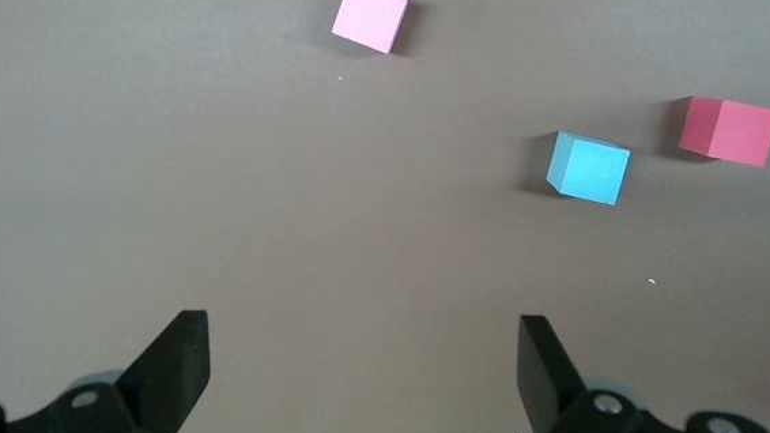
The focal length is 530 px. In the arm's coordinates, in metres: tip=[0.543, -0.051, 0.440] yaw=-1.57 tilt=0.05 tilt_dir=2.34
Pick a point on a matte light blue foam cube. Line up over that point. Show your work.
Matte light blue foam cube: pixel (588, 166)
Going straight down, the gripper lands at: (401, 149)
Gap right in the image ≈ 0.194 m
Gap up in the image ≈ -0.013 m
Image right, in the arm's axes = (cos(yaw), sin(yaw)) = (cos(-1.57), sin(-1.57)) = (0.001, -1.000)
Image up, in the arm's axes = (-sin(yaw), cos(yaw)) = (1.000, 0.001)
Move = gap right × image right + gap up × image up = 0.194 × (0.001, -1.000) + (-0.013) × (1.000, 0.001) = (-0.013, -0.194) m
New position = tip + move = (0.543, -0.051) + (-0.013, -0.194) = (0.530, -0.245) m
Distance to move = √((-0.013)² + (-0.194)²) = 0.194 m
Already lined up (within 0.02 m)? 0.194 ≥ 0.02, so no
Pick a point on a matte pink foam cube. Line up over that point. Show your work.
Matte pink foam cube: pixel (373, 10)
Going straight down, the gripper lands at: (401, 149)
Gap right in the image ≈ -0.022 m
Gap up in the image ≈ 0.149 m
Image right, in the arm's axes = (cos(yaw), sin(yaw)) = (cos(-1.57), sin(-1.57)) = (0.001, -1.000)
Image up, in the arm's axes = (-sin(yaw), cos(yaw)) = (1.000, 0.001)
Move = gap right × image right + gap up × image up = -0.022 × (0.001, -1.000) + 0.149 × (1.000, 0.001) = (0.149, 0.022) m
New position = tip + move = (0.543, -0.051) + (0.149, 0.022) = (0.692, -0.029) m
Distance to move = √(0.149² + 0.022²) = 0.151 m
Already lined up (within 0.02 m)? 0.151 ≥ 0.02, so no
